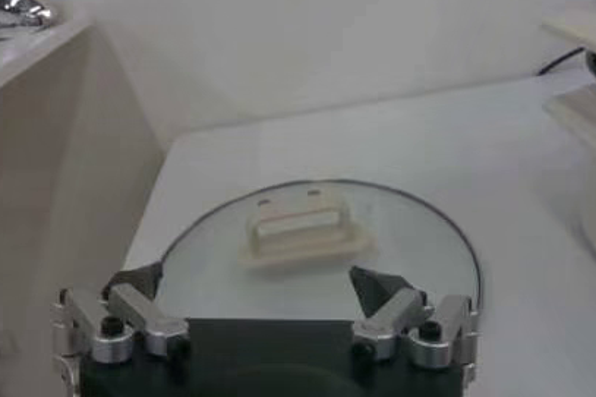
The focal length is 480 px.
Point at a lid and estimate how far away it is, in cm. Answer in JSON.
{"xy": [258, 262], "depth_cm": 40.0}
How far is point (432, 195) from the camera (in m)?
0.48
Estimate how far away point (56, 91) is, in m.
0.73
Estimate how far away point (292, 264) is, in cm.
43.5
